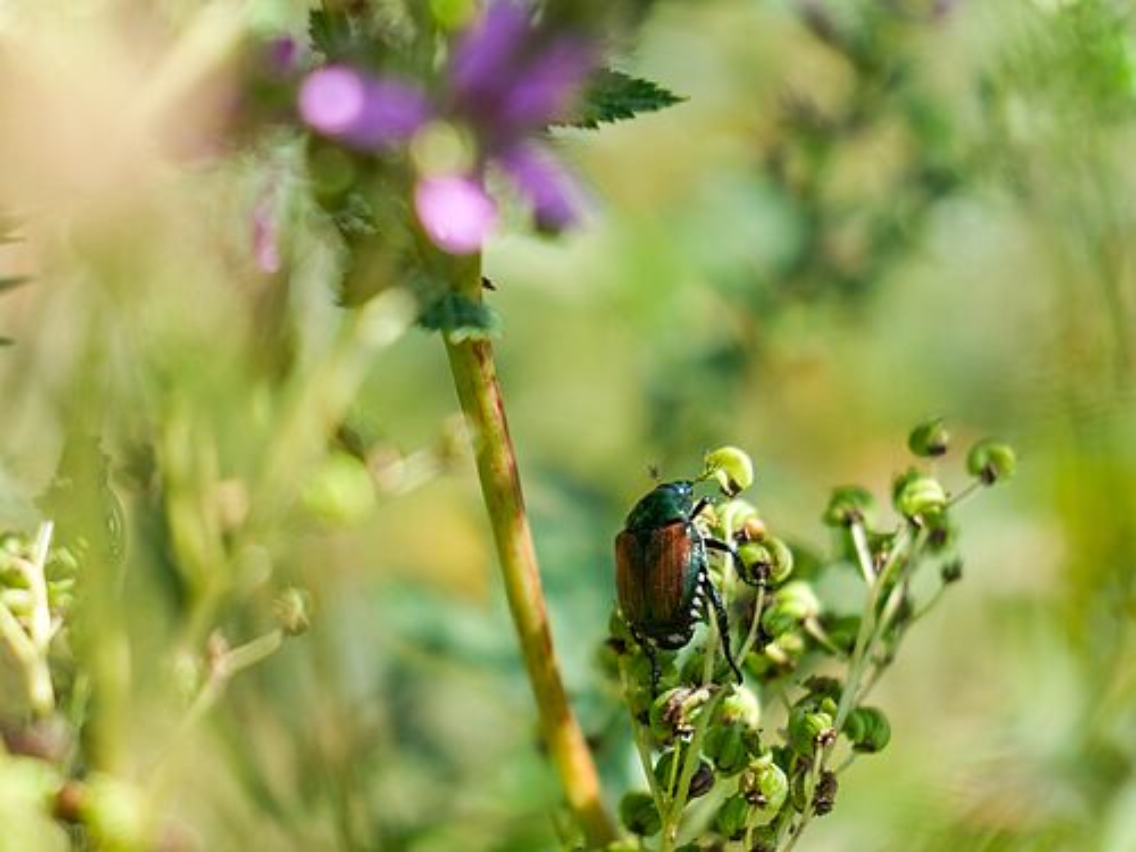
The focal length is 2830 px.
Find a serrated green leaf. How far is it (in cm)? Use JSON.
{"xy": [621, 98], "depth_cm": 17.6}
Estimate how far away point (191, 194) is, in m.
0.196
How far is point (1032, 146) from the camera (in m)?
0.263
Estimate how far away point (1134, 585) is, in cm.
23.7
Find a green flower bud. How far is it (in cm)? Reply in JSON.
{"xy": [339, 491], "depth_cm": 20.3}
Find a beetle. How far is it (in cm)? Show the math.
Pixel: (669, 573)
Edges: (657, 685), (662, 485)
Size in the image = √((662 − 657)² + (685 − 485)²) = 200 px
Real size ≈ 1.3 cm
Depth = focal length × real size / size in the image = 2830 × 1.3 / 200 = 18.4 cm
